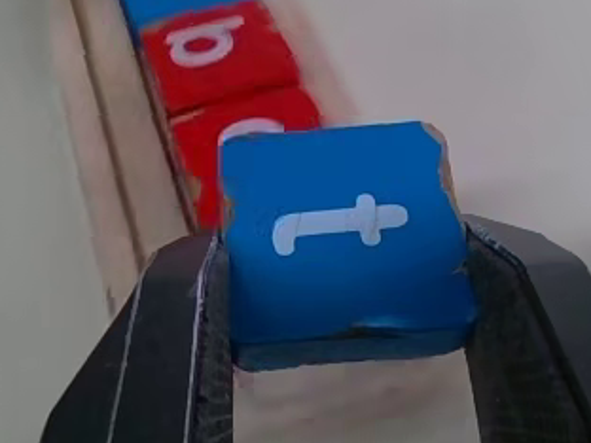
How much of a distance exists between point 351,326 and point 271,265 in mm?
13

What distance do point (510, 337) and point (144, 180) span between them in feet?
0.314

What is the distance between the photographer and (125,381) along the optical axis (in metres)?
0.066

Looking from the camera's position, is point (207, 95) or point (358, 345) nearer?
point (358, 345)

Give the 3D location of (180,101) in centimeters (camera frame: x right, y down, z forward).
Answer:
(-2.4, -2.6, 15.8)

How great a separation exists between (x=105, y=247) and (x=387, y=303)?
74mm

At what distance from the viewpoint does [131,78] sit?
17.1 centimetres

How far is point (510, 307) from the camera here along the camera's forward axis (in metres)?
0.078

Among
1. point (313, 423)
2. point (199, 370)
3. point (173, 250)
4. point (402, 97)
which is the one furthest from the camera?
point (402, 97)

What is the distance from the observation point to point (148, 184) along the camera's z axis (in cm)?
15.3

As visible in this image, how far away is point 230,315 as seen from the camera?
93 mm

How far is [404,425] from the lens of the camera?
0.125 meters

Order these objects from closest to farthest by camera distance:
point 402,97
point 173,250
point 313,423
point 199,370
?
1. point 199,370
2. point 173,250
3. point 313,423
4. point 402,97

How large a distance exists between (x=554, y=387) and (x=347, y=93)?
0.115m

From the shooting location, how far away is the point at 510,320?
77 millimetres

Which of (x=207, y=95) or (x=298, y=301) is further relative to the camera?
(x=207, y=95)

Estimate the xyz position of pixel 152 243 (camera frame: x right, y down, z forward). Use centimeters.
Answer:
(-2.8, 0.4, 14.5)

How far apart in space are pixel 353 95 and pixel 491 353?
0.099 meters

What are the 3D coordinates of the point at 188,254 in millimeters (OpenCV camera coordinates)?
(-13, 4, 87)

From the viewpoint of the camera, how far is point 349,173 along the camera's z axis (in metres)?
0.103

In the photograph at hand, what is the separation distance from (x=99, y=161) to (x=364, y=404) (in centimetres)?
7.6

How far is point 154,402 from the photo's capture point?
0.209ft

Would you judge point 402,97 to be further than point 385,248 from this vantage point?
Yes
